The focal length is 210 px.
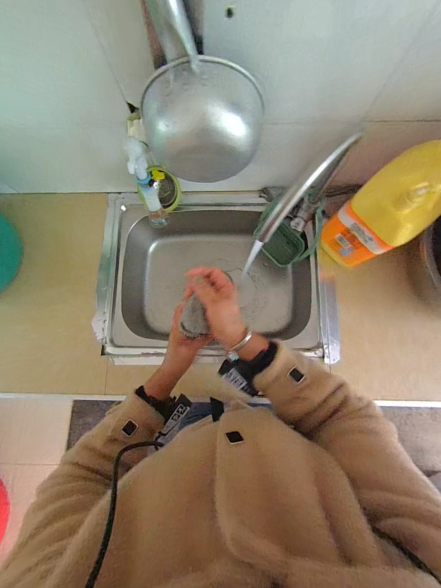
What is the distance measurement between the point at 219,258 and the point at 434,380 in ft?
2.300

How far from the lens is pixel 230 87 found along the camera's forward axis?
321 mm

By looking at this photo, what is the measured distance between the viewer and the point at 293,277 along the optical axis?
725 mm

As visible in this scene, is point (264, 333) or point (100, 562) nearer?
point (100, 562)

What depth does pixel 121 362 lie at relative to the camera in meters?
0.566

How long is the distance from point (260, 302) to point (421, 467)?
141.9 cm

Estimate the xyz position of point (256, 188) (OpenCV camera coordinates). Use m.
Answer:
(0.103, -0.304, 0.616)

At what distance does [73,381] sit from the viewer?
551mm

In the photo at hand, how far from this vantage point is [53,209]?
622 mm

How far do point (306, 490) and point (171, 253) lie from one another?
0.714 meters

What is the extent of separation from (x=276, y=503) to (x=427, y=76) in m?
0.707

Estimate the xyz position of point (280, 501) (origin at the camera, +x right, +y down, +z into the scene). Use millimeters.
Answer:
(50, 175, 181)

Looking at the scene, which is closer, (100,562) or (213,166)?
(100,562)

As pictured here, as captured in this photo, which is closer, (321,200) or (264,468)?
(264,468)

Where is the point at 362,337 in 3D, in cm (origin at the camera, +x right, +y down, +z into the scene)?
(37.2, 11.2, 56.0)

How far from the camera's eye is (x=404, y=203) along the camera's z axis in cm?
34.6

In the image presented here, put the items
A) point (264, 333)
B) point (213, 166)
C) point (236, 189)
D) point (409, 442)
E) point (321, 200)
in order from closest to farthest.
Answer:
point (213, 166), point (321, 200), point (236, 189), point (264, 333), point (409, 442)

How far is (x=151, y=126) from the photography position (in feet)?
1.143

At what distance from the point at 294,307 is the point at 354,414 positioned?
43.4 centimetres

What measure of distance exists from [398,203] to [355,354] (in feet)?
1.220

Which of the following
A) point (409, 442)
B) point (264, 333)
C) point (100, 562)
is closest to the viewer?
point (100, 562)

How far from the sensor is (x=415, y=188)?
12.49 inches

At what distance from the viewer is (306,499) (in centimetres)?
18.0
